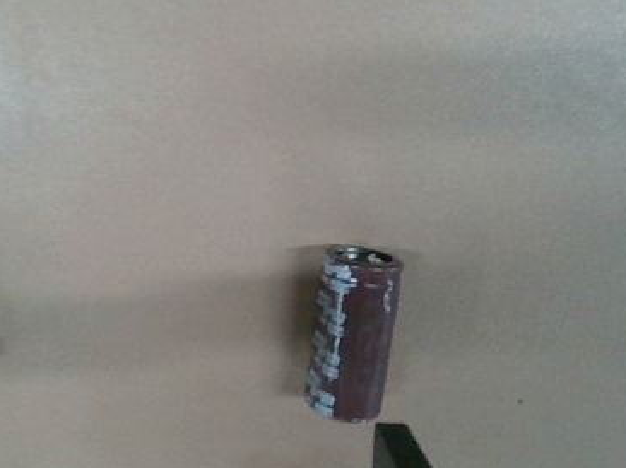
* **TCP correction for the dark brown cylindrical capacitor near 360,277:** 6.1 centimetres right, then 3.1 centimetres up.
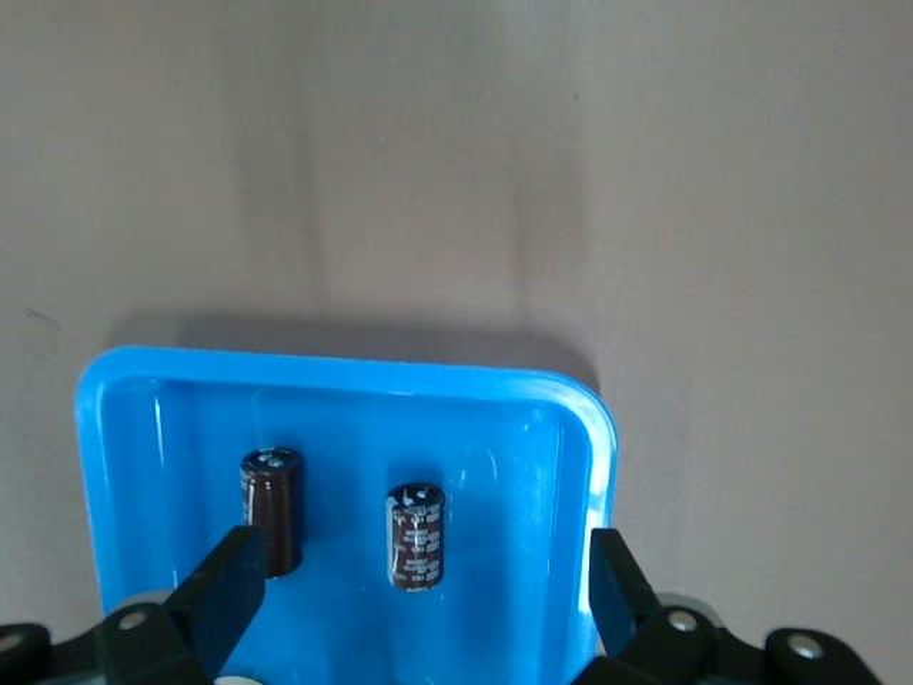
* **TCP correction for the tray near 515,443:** 3.8 centimetres right, then 0.3 centimetres up.
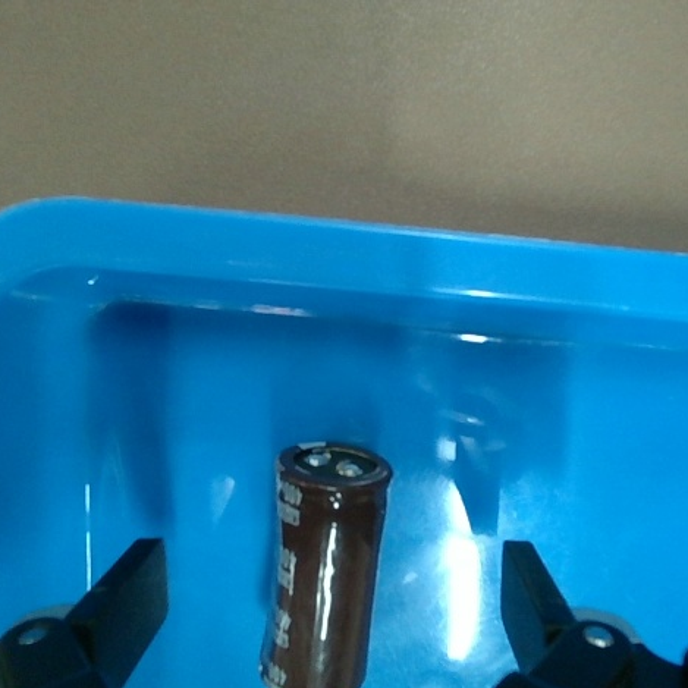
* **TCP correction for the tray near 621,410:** 8.0 centimetres right, then 4.8 centimetres up.
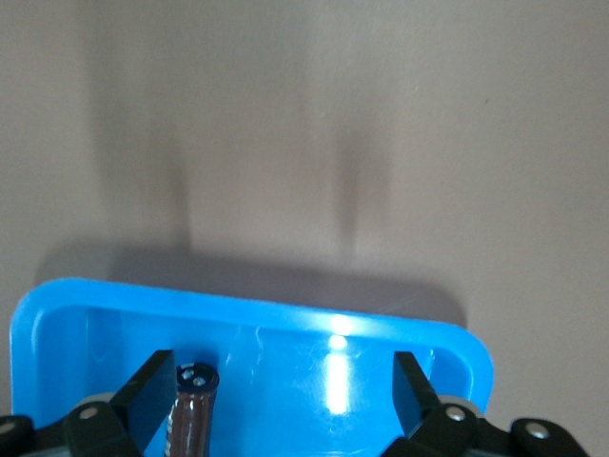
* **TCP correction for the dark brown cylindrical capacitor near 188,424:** 5.7 centimetres left, then 5.1 centimetres down.
